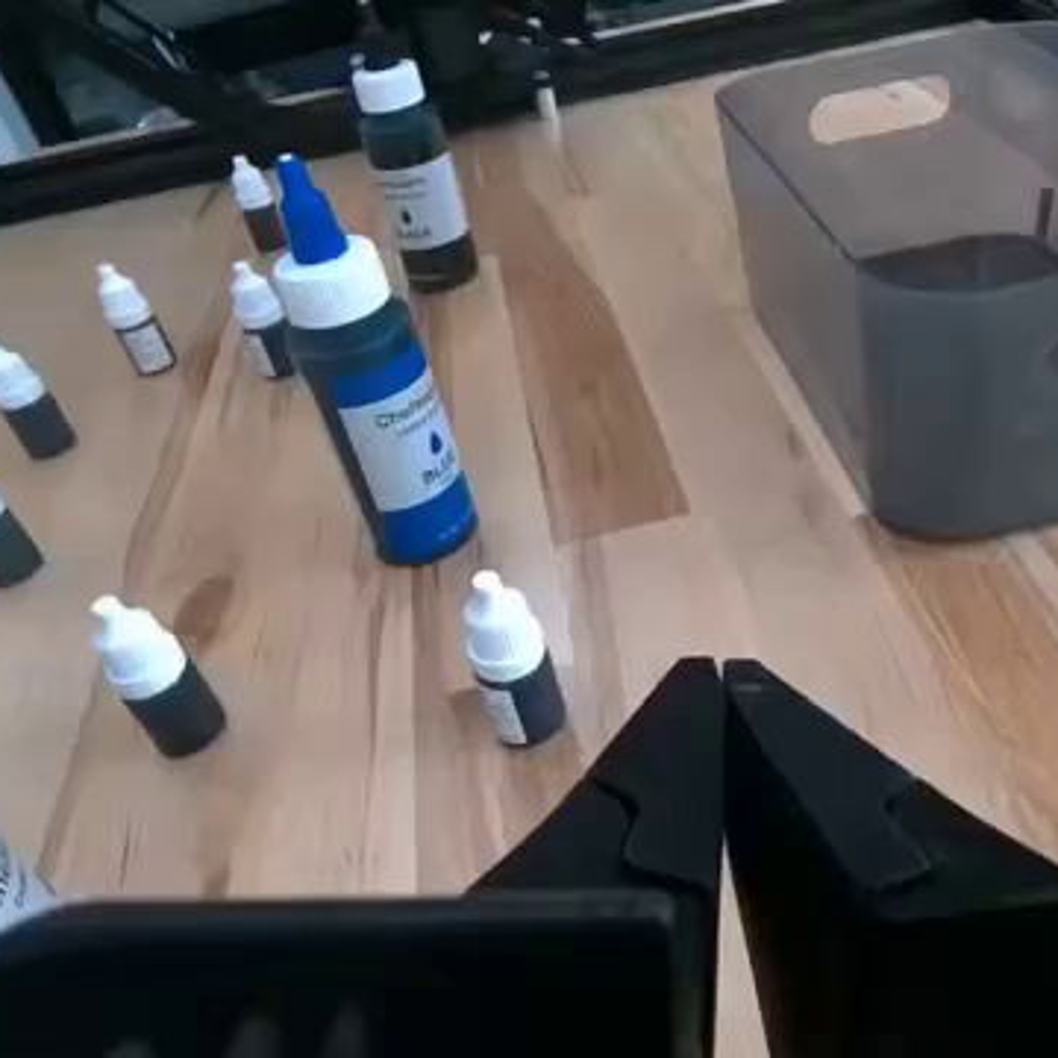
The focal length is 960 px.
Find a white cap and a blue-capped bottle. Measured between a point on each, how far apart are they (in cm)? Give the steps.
White cap: at (139, 650), depth ≈ 22.9 cm
Blue-capped bottle: at (357, 348), depth ≈ 24.7 cm
Difference across the image ≈ 9.0 cm
Depth difference = 24.7 - 22.9 = 1.8 cm
Distance = √(difference across the image² + depth difference²) = √(9.0² + 1.8²) = 9.2 cm
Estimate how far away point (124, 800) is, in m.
0.240
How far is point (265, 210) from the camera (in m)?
0.508
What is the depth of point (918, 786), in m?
0.072
